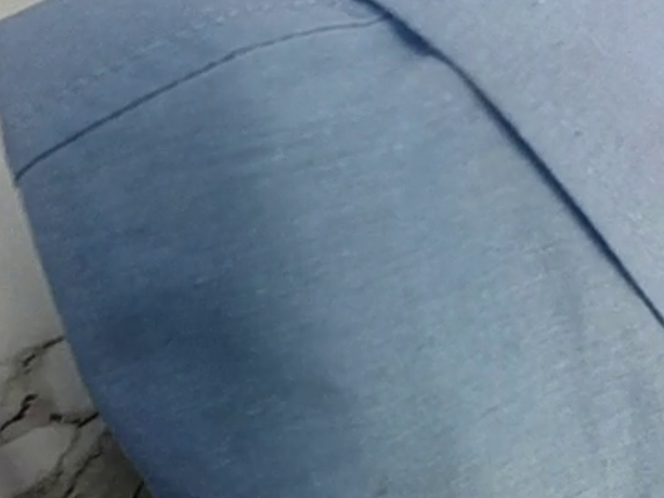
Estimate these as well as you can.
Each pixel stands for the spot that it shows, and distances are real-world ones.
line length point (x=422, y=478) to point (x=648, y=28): 75 millimetres
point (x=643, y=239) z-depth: 81 millimetres
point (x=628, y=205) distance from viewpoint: 80 millimetres
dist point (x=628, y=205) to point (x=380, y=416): 46 millimetres
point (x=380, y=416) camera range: 72 millimetres
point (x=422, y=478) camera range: 73 millimetres
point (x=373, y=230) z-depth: 71 millimetres
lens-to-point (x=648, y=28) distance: 83 millimetres
